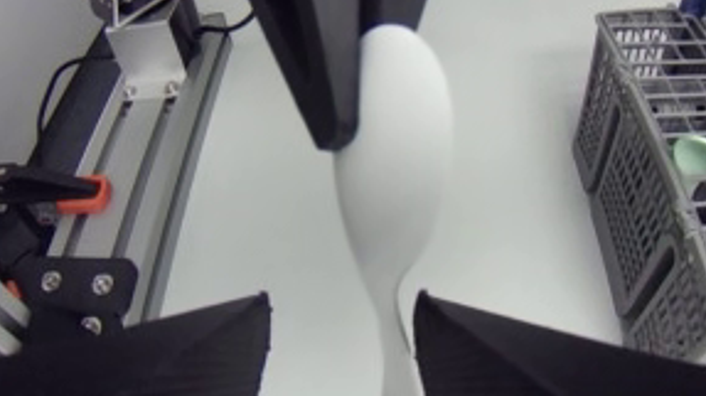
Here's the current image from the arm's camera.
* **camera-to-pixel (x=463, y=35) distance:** 20 in
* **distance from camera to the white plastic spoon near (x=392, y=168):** 4 in
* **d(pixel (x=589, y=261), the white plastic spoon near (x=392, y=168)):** 12 in
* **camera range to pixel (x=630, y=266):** 12 in
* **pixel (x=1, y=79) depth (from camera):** 52 in
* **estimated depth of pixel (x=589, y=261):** 14 in
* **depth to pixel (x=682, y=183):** 9 in
